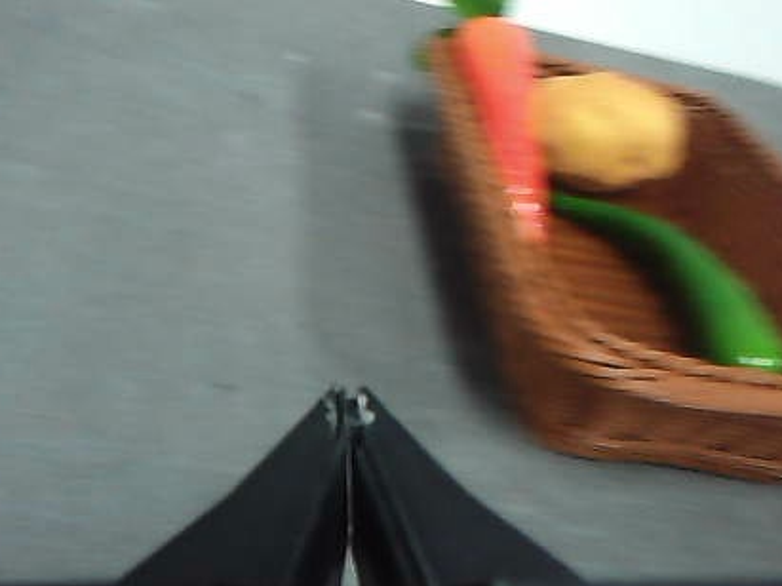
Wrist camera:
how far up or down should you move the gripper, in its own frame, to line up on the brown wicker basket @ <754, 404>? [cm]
down by 6.7cm
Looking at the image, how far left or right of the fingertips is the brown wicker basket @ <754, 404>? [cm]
right by 12.3cm
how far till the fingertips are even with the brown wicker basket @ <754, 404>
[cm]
approximately 11.5cm
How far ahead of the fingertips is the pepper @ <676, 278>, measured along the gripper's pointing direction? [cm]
approximately 24.3cm
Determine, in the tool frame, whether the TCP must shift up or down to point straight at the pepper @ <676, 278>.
down
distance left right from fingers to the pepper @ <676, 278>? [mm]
right by 147mm
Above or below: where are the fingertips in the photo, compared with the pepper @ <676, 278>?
below
